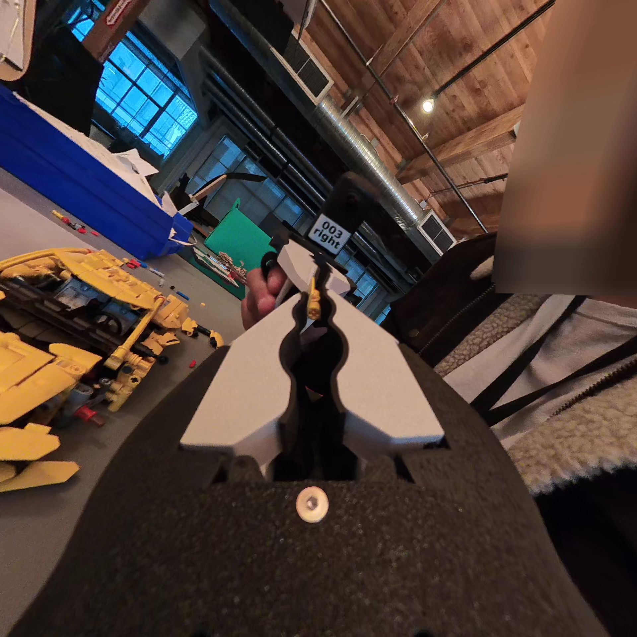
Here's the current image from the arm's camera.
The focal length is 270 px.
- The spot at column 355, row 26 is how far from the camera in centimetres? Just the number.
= 291.8
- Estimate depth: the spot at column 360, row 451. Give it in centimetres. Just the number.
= 7.2
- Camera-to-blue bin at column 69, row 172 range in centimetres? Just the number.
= 43.5
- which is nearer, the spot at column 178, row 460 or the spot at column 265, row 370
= spot at column 178, row 460
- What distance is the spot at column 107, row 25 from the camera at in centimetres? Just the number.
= 302.6
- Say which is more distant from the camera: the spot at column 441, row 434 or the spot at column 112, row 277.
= spot at column 112, row 277
